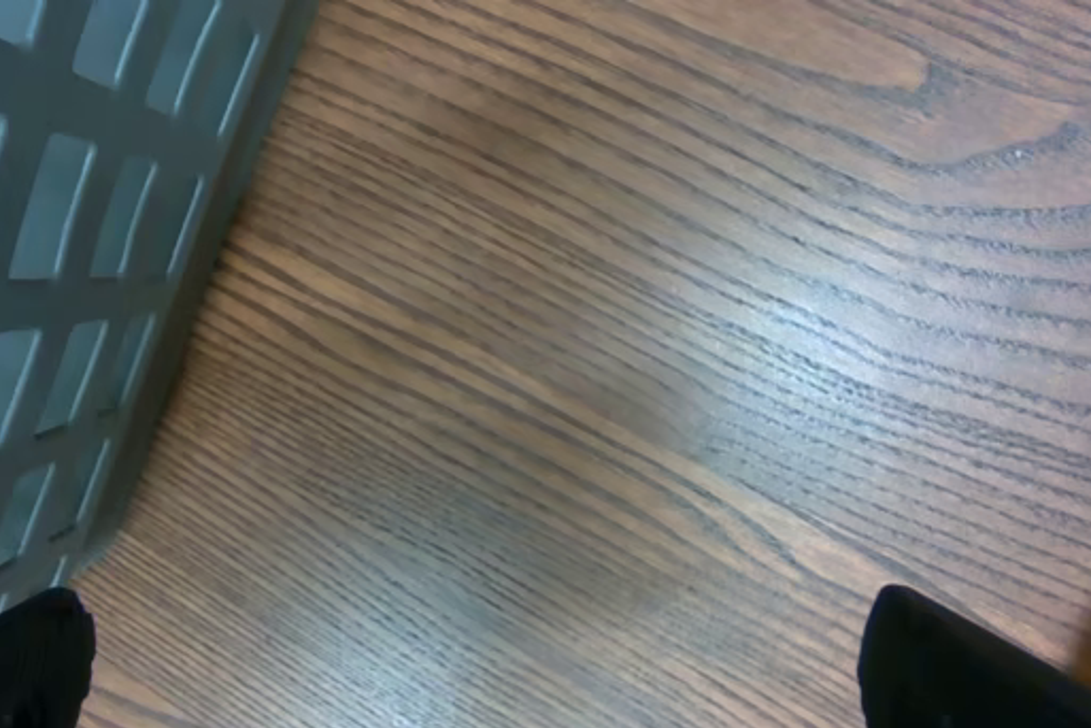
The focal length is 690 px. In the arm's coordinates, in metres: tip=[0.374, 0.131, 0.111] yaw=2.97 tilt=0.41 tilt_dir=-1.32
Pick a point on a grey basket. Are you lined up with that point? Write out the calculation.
Grey basket: at (18, 137)
Where the gripper would land: (524, 463)
Error right in the image ≈ -0.083 m
Error up in the image ≈ 0.075 m
Image right, in the arm's axes = (cos(yaw), sin(yaw)) = (cos(2.97), sin(2.97)) = (-0.985, 0.171)
Image up, in the arm's axes = (-sin(yaw), cos(yaw)) = (-0.171, -0.985)
Move = error right × image right + error up × image up = -0.083 × (-0.985, 0.171) + 0.075 × (-0.171, -0.985) = (0.069, -0.088) m
Target = tip + move = (0.374, 0.131) + (0.069, -0.088) = (0.443, 0.043) m
Distance to move = √(0.069² + (-0.088)²) = 0.112 m
Lined up (within 0.02 m)? 0.112 ≥ 0.02, so no
